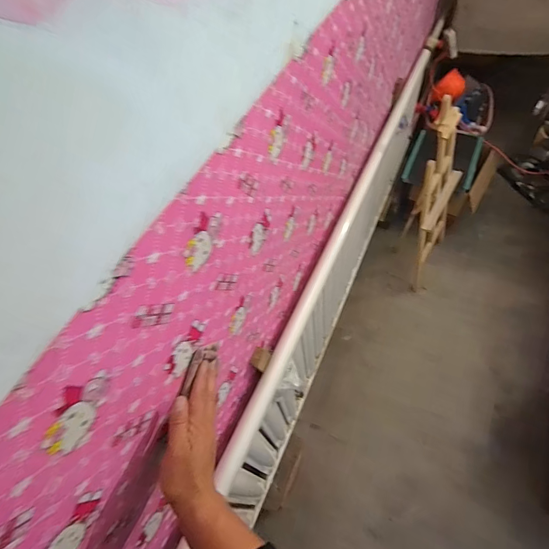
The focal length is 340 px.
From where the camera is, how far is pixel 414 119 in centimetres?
185.4

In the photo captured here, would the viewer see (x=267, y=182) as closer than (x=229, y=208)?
No

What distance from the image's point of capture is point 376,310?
60.03 inches

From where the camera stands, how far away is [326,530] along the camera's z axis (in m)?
1.263

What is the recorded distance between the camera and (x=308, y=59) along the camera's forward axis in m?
0.546

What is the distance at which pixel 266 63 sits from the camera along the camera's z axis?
43.6cm

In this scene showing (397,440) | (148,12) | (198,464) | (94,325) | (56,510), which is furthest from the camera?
(397,440)

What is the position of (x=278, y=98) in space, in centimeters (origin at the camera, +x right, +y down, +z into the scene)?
(0.8, -26.4, 50.2)

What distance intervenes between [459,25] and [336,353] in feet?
5.526

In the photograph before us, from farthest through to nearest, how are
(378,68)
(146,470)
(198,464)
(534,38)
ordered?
1. (534,38)
2. (378,68)
3. (146,470)
4. (198,464)

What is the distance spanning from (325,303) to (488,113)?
144.9cm

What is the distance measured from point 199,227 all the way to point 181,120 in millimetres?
133

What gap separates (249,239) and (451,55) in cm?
163.4

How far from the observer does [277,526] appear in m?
1.277

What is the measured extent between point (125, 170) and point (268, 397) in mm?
602

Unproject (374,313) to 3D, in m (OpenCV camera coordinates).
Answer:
(0.453, 0.171, 1.524)

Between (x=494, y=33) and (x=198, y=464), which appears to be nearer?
(x=198, y=464)

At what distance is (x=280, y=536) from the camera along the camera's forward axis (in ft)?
4.160

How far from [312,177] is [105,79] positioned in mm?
542

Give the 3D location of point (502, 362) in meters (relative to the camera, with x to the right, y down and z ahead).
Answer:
(0.886, 0.338, 1.291)

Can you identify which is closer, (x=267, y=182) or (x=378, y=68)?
(x=267, y=182)

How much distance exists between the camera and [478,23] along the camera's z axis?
5.032ft

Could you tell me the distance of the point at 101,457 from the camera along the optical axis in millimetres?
419
